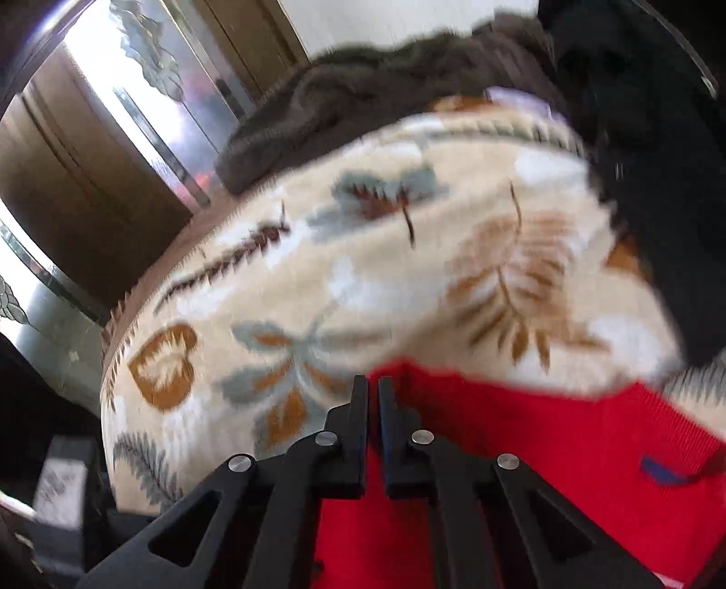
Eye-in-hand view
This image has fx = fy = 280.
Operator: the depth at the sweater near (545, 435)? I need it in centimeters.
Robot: Approximately 12.0 cm.
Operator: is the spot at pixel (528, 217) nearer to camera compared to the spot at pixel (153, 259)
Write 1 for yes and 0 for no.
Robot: 1
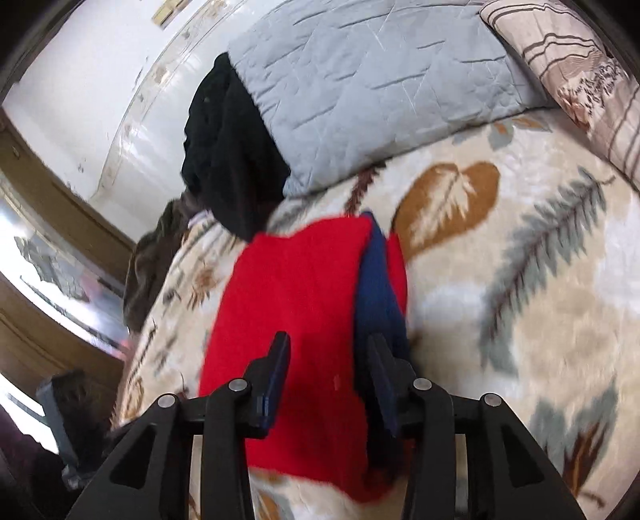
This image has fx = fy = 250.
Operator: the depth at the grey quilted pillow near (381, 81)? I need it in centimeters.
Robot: Approximately 25.2 cm.
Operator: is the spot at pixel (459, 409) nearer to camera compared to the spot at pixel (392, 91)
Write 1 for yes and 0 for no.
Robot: 1
